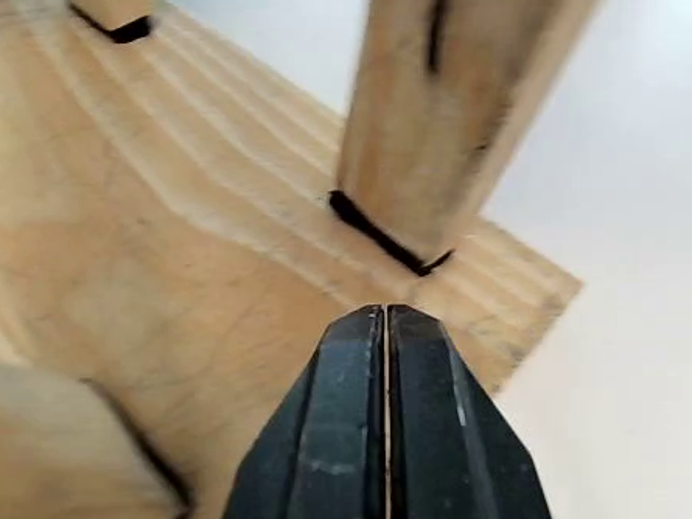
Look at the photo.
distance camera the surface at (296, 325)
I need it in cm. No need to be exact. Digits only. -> 13
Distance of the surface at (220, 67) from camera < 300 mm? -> Yes.
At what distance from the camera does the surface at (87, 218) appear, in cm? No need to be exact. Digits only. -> 16
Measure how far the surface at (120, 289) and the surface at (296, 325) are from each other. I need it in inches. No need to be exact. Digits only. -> 2
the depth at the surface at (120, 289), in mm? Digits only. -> 144
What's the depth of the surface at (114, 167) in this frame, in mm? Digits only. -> 171
